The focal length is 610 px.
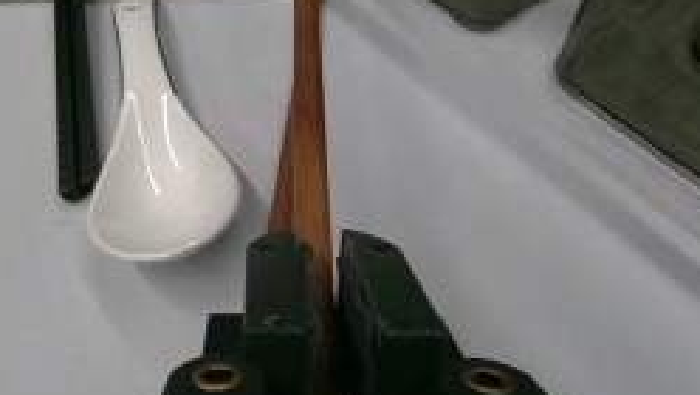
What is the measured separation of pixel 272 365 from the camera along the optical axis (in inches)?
2.78

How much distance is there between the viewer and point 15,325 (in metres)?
0.155

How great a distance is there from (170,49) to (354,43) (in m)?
0.066

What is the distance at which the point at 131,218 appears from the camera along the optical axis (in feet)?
0.532

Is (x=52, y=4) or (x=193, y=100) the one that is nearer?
(x=193, y=100)

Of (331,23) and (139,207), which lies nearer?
(139,207)

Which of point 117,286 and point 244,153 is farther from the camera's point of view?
point 244,153

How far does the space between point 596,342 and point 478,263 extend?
3.4 centimetres

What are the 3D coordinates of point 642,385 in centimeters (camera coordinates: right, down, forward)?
(6.9, 4.5, 15.5)

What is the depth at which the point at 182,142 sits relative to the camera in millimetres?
181

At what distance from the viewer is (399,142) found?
0.197m

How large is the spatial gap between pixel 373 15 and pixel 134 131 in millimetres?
99

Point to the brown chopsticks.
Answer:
(306, 94)

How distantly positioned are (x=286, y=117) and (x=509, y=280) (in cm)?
8.5

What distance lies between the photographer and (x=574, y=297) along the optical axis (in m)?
0.168

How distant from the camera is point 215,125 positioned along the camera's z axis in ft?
0.654

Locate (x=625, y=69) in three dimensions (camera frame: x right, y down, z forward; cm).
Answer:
(7.6, -3.6, 18.9)

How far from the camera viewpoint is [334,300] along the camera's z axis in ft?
0.314
